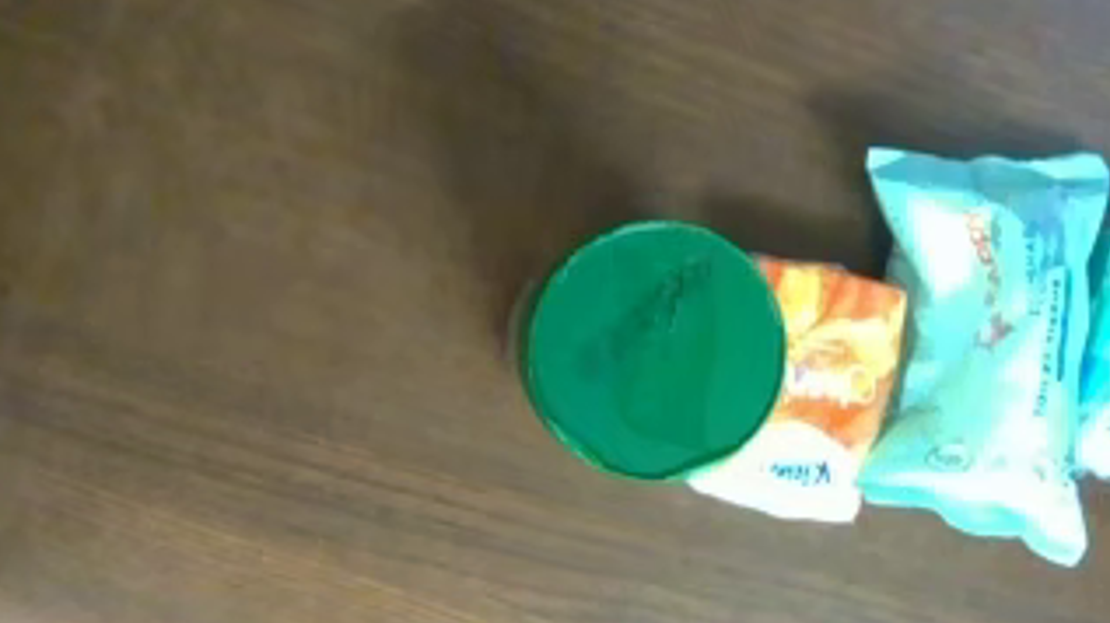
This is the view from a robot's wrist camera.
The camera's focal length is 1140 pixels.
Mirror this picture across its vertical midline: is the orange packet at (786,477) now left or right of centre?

Left.

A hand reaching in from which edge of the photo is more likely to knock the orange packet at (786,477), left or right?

Right.

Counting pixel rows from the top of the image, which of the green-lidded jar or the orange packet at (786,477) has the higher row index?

The orange packet.

